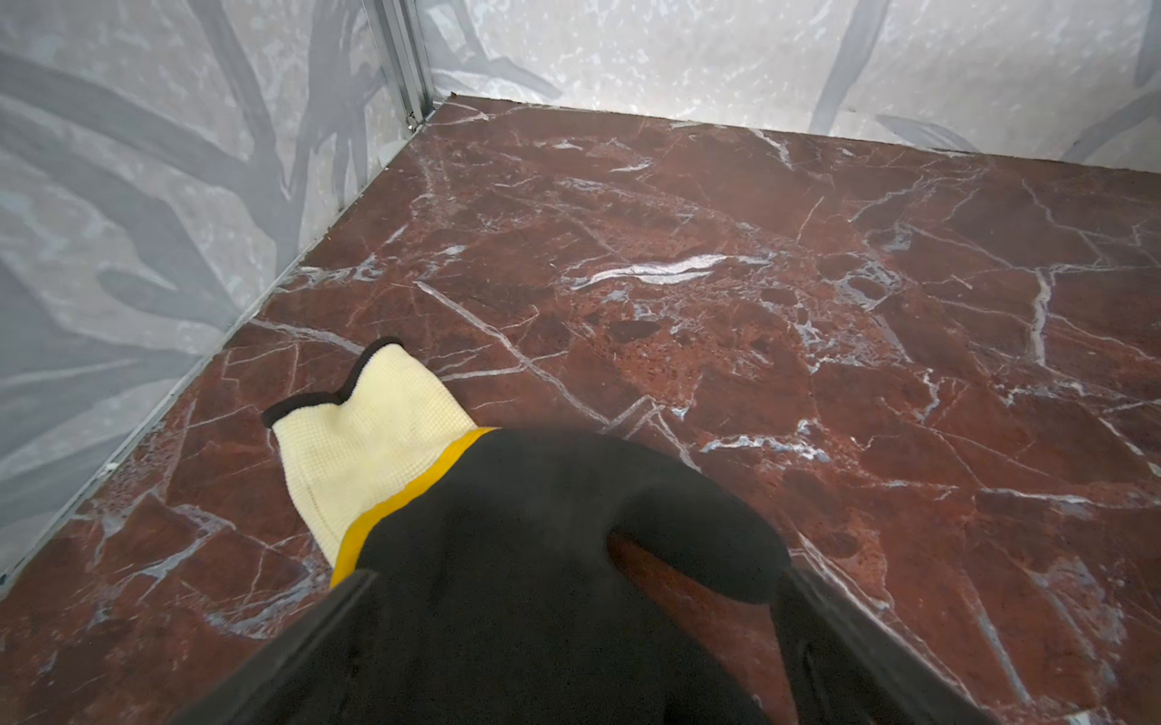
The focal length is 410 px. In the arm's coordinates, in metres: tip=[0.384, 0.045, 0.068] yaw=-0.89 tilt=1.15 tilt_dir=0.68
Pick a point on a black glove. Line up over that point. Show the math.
Black glove: pixel (534, 533)
Where the gripper would land: (578, 614)
Gap right in the picture ≈ -0.015 m
Gap up in the picture ≈ 0.023 m
Picture right, in the arm's axes = (cos(yaw), sin(yaw)) = (cos(-0.89), sin(-0.89)) = (0.629, -0.777)
Picture up, in the arm's axes = (-sin(yaw), cos(yaw)) = (0.777, 0.629)
Move = gap right × picture right + gap up × picture up = -0.015 × (0.629, -0.777) + 0.023 × (0.777, 0.629) = (0.008, 0.026) m
Goal = tip + move = (0.384, 0.045) + (0.008, 0.026) = (0.392, 0.071) m
Distance to move = √(0.008² + 0.026²) = 0.027 m
Already lined up (within 0.02 m)? 0.027 ≥ 0.02, so no
